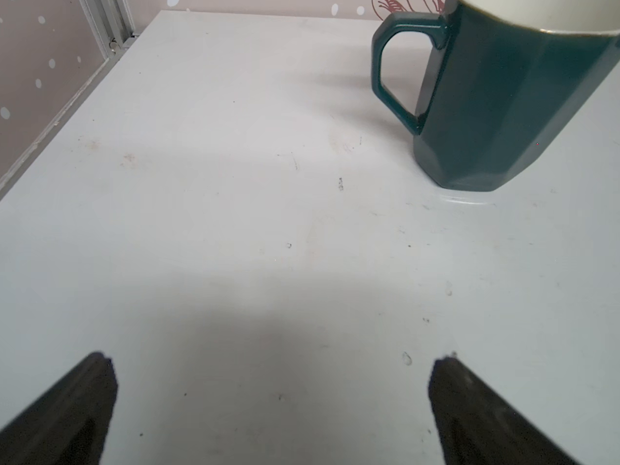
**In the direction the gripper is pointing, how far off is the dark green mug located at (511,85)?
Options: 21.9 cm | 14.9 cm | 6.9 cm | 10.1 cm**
10.1 cm

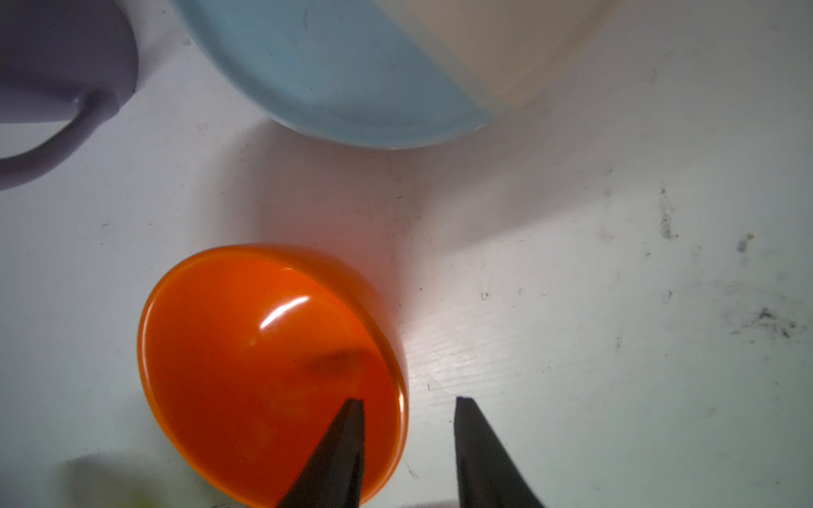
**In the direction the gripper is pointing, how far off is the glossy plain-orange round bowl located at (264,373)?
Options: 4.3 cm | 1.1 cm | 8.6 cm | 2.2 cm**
4.3 cm

